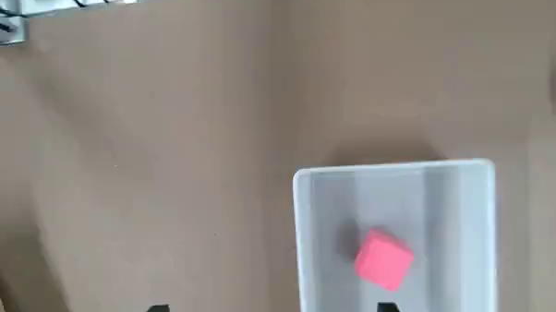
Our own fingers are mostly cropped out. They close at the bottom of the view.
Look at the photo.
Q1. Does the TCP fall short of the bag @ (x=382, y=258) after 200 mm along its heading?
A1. Yes.

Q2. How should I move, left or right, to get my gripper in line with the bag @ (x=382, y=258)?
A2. Right.

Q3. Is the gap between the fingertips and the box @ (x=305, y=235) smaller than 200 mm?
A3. No.

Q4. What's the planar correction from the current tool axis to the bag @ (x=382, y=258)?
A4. Right 124 mm; down 87 mm.

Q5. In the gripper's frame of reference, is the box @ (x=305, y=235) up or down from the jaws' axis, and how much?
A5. Down 56 mm.

